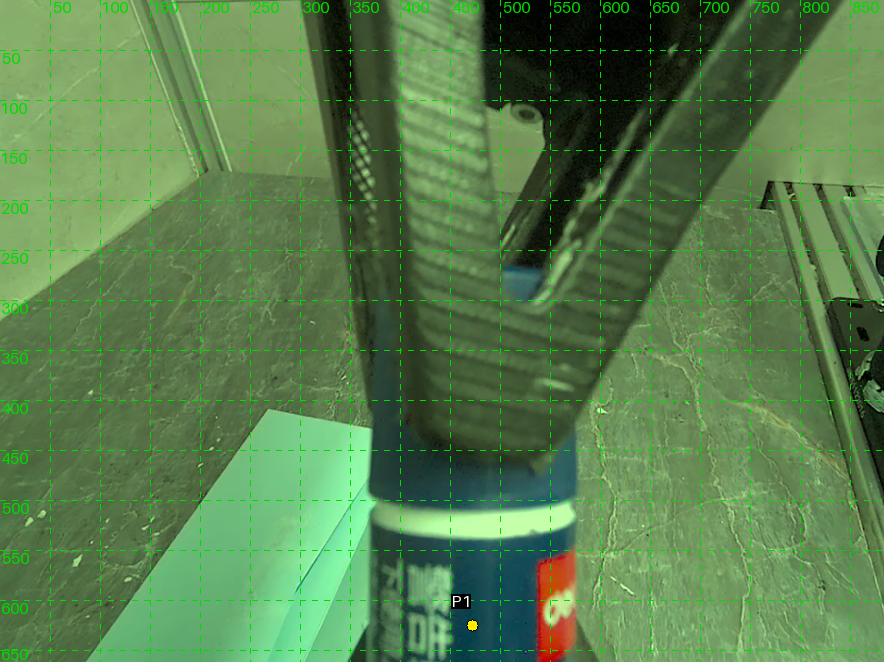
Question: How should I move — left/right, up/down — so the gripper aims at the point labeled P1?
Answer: 0.0 inches right / 1.5 inches up

